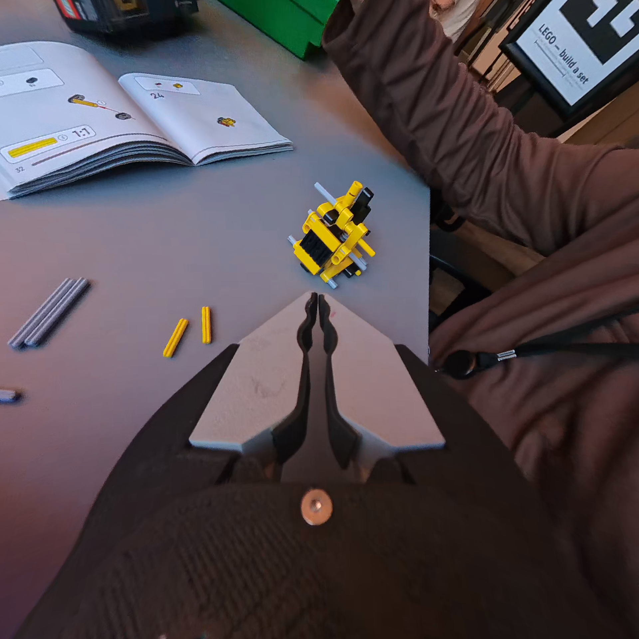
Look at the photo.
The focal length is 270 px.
What's the distance between the point at (542, 438) and the point at (363, 116), in cm? Round it. Write numbers in words. Answer: forty-seven centimetres
Please compute the straight-line distance between the point at (293, 58) and the point at (49, 94). I need it in cm. Round it. Write numbers in words. Answer: thirty-eight centimetres
Estimate how far from the lens the point at (170, 74) is. I need it in cm. Round it. Write numbers in words. Answer: twenty-six centimetres
If I drew a straight line from the point at (201, 124) to the point at (589, 254), how long would it be, in cm? Round it. Write numbers in words. Answer: thirty-nine centimetres
What distance is the point at (293, 58) from the camera at, in cm? Round it. Write numbers in words. Answer: forty-one centimetres
What's the depth of the point at (589, 254) in this frame, in cm? Round it. Write numbers in words. Answer: twenty-seven centimetres
Is the point at (542, 438) or the point at (363, 116) the nearer one? Answer: the point at (542, 438)
